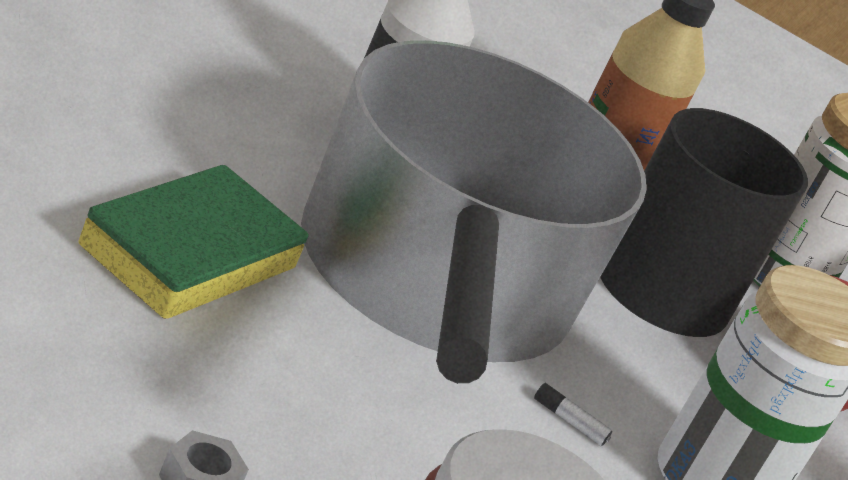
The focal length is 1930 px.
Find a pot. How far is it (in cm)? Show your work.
Location: (491, 158)
Opposite edges: (333, 134), (595, 283)
Size in the image = √((595 − 333)² + (283 − 134)²) = 301 px
Real size ≈ 16.2 cm
Distance from the camera = focal length × real size / size in the image = 1930 × 16.2 / 301 = 103.9 cm
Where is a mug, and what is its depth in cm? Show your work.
Location: (704, 222)
Opposite edges: (648, 322), (754, 125)
Size in the image = √((754 − 648)² + (322 − 125)²) = 224 px
Real size ≈ 13.5 cm
Distance from the camera = focal length × real size / size in the image = 1930 × 13.5 / 224 = 116.3 cm
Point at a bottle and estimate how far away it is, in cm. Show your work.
Location: (654, 73)
Opposite edges: (613, 50), (694, 93)
Size in the image = √((694 − 613)² + (93 − 50)²) = 92 px
Real size ≈ 5.7 cm
Distance from the camera = focal length × real size / size in the image = 1930 × 5.7 / 92 = 119.6 cm
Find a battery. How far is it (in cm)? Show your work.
Location: (573, 414)
Opposite edges: (538, 389), (609, 439)
Size in the image = √((609 − 538)² + (439 − 389)²) = 87 px
Real size ≈ 4.6 cm
Distance from the camera = focal length × real size / size in the image = 1930 × 4.6 / 87 = 102.0 cm
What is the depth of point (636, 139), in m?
1.200
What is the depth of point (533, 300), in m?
1.012
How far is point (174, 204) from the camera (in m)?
0.997
